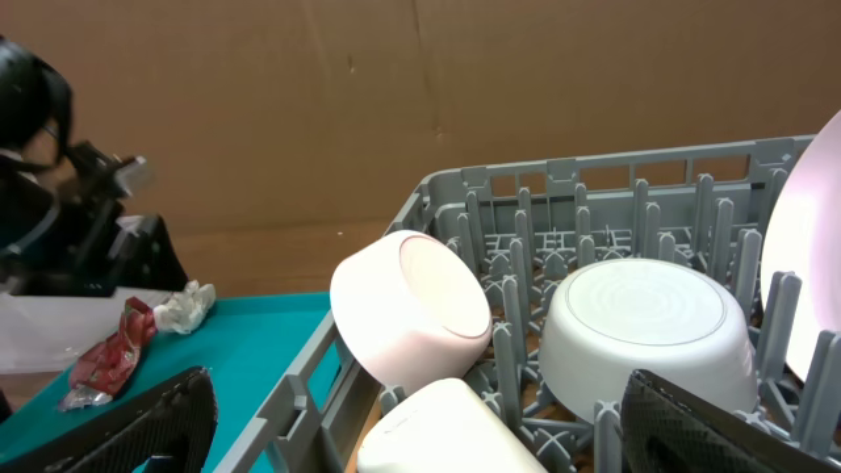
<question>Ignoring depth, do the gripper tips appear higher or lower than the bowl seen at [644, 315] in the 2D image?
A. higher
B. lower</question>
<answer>B</answer>
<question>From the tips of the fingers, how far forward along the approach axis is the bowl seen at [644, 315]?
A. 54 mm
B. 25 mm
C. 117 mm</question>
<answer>C</answer>
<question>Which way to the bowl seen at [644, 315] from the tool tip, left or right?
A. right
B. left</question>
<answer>A</answer>
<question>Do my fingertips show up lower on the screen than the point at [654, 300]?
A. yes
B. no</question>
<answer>A</answer>
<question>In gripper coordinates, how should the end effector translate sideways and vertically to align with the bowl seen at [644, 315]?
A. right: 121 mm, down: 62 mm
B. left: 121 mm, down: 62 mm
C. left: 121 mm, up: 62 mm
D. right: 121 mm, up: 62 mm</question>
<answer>A</answer>
